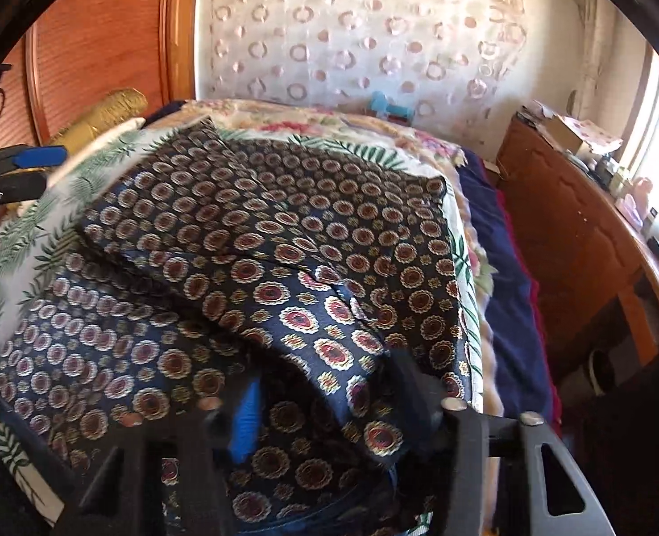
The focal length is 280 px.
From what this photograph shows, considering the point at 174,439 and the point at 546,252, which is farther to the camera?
the point at 546,252

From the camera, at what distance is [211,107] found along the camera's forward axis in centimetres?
113.7

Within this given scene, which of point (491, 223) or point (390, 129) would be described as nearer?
point (491, 223)

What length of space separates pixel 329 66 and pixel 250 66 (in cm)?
58.9

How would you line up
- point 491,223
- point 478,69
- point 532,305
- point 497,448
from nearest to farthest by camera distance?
point 497,448 < point 532,305 < point 491,223 < point 478,69

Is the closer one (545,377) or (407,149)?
(545,377)

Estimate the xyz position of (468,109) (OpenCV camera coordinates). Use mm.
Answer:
(948, -1109, 1550)

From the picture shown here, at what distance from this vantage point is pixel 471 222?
0.826 m

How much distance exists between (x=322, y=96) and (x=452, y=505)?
84.34 inches

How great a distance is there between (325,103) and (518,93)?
1394 millimetres

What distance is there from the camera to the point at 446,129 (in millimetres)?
1700

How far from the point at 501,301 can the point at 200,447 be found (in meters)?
0.734

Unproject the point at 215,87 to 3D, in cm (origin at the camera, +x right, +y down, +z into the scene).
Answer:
(-90.6, -145.6, 177.9)

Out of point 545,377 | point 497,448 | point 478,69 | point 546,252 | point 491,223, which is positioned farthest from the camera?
point 478,69

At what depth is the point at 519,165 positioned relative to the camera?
1384 millimetres

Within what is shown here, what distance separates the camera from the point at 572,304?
2.771 ft

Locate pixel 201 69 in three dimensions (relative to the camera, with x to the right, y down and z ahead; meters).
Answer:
(-1.021, -1.604, 1.668)

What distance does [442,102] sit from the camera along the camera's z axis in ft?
5.175

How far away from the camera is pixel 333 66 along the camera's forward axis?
157.8cm

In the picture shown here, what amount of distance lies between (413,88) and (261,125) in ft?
3.783

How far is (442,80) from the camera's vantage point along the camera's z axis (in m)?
1.468

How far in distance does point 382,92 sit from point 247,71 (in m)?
1.003

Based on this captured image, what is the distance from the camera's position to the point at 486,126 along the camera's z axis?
159.8cm
